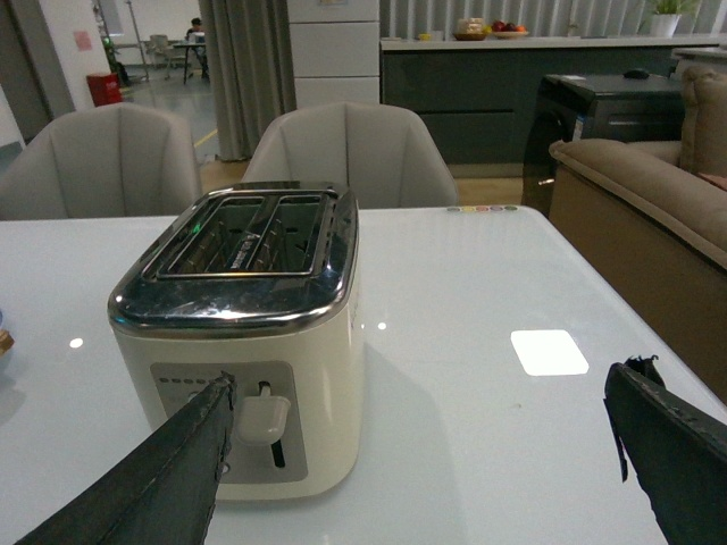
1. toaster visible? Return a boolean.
true
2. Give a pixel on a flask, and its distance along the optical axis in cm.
I can't find the flask in this picture.
